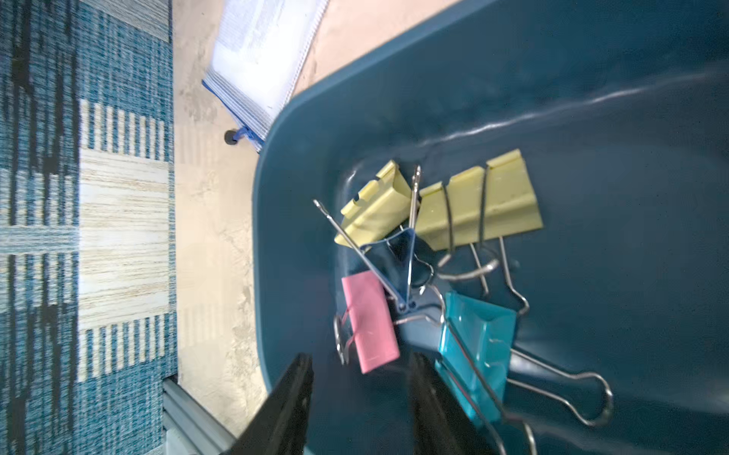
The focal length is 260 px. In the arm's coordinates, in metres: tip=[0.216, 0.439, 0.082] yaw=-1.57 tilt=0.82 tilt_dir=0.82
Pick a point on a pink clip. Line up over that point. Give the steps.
Pink clip: pixel (373, 330)
Going straight down, the gripper lands at: (433, 326)
Offset right in the image ≈ -0.029 m
Offset up in the image ≈ -0.004 m
Image right, in the arm's axes = (cos(yaw), sin(yaw)) = (cos(-1.57), sin(-1.57)) = (0.001, -1.000)
Image up, in the arm's axes = (-sin(yaw), cos(yaw)) = (1.000, 0.001)
Move = offset right × image right + offset up × image up = -0.029 × (0.001, -1.000) + (-0.004) × (1.000, 0.001) = (-0.004, 0.029) m
New position = tip + move = (0.216, 0.439) + (-0.004, 0.029) = (0.212, 0.468) m
Length of the move = √((-0.004)² + 0.029²) = 0.029 m
Lined up to begin with (within 0.02 m)? 0.029 ≥ 0.02, so no
